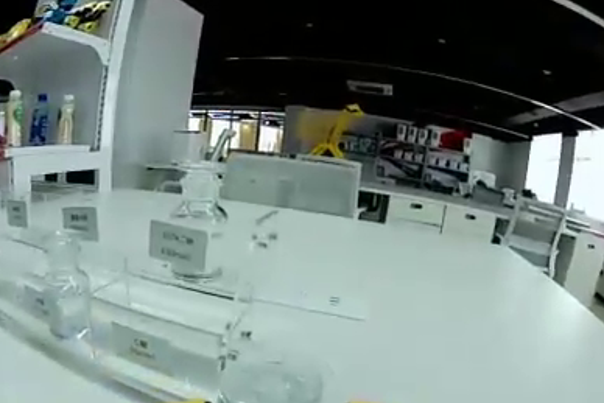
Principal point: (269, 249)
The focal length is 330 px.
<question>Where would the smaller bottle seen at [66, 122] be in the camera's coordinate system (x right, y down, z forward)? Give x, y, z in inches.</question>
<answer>(-28.0, -16.3, 34.1)</answer>
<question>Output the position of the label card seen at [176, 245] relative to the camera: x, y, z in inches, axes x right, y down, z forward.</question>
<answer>(-3.0, -0.1, 9.1)</answer>
